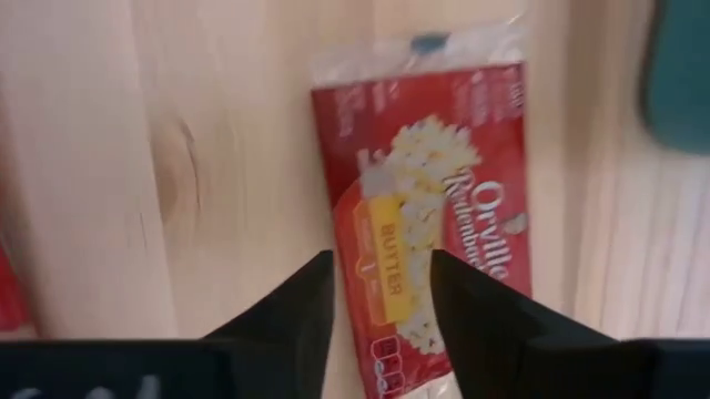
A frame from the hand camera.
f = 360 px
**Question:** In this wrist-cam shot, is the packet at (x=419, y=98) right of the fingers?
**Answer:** Yep.

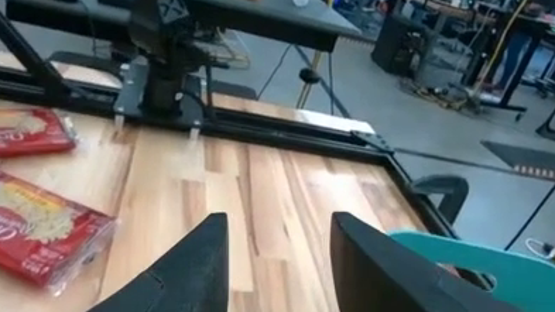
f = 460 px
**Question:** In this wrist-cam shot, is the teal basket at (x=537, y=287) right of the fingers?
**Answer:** Yep.

